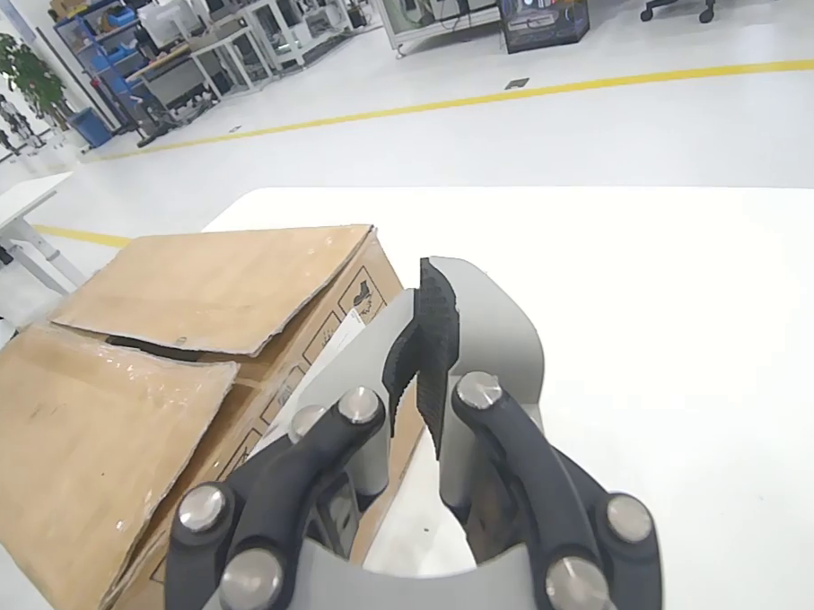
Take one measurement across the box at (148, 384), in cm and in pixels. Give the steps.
Actual span ≈ 23.6 cm
Edges: (26, 573), (248, 232)
Apparent span = √((248 - 26)² + (573 - 232)²) = 407 px
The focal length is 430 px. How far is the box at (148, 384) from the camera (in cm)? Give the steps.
Distance from the camera = focal length · actual span / apparent span = 430 · 23.6 / 407 = 24.9 cm
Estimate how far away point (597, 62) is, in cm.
220.9
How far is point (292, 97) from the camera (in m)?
3.805
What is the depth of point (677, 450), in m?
0.272
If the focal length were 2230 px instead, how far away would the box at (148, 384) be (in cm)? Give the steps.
Distance from the camera = focal length · actual span / apparent span = 2230 · 23.6 / 407 = 129.3 cm
